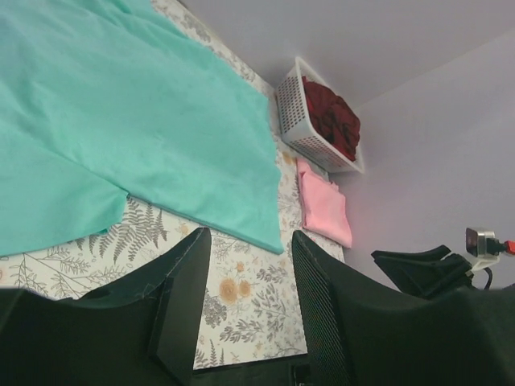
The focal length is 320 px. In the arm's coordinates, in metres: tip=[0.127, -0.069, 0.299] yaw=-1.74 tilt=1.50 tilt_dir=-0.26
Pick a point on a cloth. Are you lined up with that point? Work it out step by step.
Cloth: pixel (118, 100)
Going straight down, the gripper lands at: (22, 315)
Offset right in the image ≈ 0.013 m
Offset up in the image ≈ 0.310 m
Image right, in the arm's axes = (cos(yaw), sin(yaw)) = (cos(-1.74), sin(-1.74)) = (-0.168, -0.986)
Image up, in the arm's axes = (-sin(yaw), cos(yaw)) = (0.986, -0.168)
Move = offset right × image right + offset up × image up = 0.013 × (-0.168, -0.986) + 0.310 × (0.986, -0.168) = (0.303, -0.065) m
Target = tip + move = (0.127, -0.069) + (0.303, -0.065) = (0.430, -0.134) m
Distance to move = √(0.303² + (-0.065)²) = 0.310 m
Lined up (within 0.02 m)? 0.310 ≥ 0.02, so no
